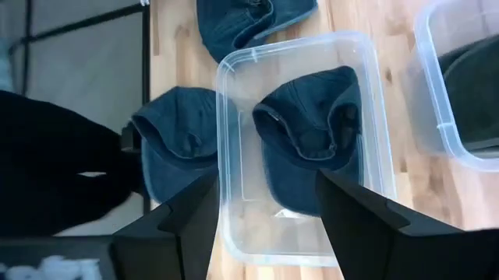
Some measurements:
From the fingertips, the distance to the hat at (174, 121) comes to 39.2 centimetres.
Measured left/right from the fingertips, the brim at (167, 179) sits 15.6 centimetres left.
Seen from the wrist camera, the fabric at (307, 113) is offset from the fingertips by 7.9 centimetres right.
